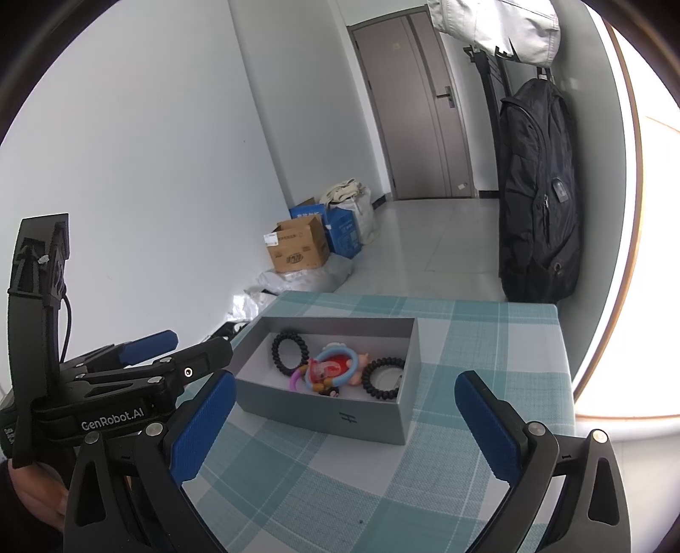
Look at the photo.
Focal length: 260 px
more remote of pixel <222, 263> and pixel <289, 129>: pixel <289, 129>
direct distance pixel <411, 165>–pixel <446, 246> (m): 1.3
far object pixel <411, 165> vs pixel <446, 246>: pixel <411, 165>
nearest pick (pixel <356, 193>, pixel <391, 207>): pixel <356, 193>
pixel <344, 448> to pixel <289, 129> straight line (m): 1.7
